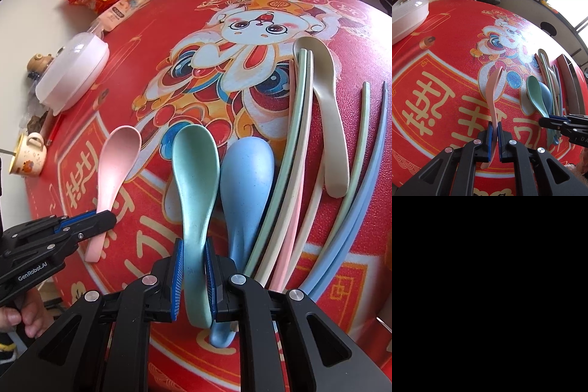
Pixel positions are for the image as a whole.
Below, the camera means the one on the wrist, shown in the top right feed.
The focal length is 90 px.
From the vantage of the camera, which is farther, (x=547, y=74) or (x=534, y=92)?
(x=547, y=74)

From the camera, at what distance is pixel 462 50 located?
0.524 ft

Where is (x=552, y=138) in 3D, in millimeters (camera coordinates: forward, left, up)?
(139, -122, -79)

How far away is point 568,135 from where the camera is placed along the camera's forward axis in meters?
0.089

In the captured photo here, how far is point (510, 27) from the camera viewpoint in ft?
0.841

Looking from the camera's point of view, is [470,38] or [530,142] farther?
[470,38]

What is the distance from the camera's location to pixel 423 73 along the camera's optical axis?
0.123m

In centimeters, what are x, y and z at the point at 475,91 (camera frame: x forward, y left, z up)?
(14.1, 2.2, 1.0)

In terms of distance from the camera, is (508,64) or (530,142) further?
(508,64)

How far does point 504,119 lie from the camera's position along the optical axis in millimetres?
141

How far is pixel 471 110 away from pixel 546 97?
14.6 cm

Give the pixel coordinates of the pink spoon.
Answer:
[493, 90]

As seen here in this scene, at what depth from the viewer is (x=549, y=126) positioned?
127 mm

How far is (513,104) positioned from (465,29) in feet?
0.708

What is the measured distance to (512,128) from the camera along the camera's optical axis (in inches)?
5.51

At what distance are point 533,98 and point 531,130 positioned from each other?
0.191ft

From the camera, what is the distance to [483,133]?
0.320 ft

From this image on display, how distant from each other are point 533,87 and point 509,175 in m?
0.161
